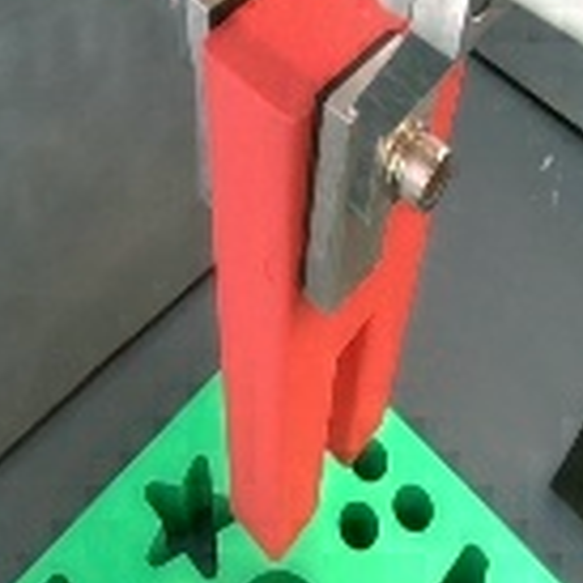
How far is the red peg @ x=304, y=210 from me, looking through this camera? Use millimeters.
134 millimeters
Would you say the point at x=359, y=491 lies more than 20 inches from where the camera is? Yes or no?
No
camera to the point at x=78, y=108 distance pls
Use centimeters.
44.1 centimeters
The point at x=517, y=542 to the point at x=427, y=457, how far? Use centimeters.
5.8 centimeters
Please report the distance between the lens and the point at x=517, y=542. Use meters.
0.361 meters
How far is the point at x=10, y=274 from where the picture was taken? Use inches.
16.4 inches
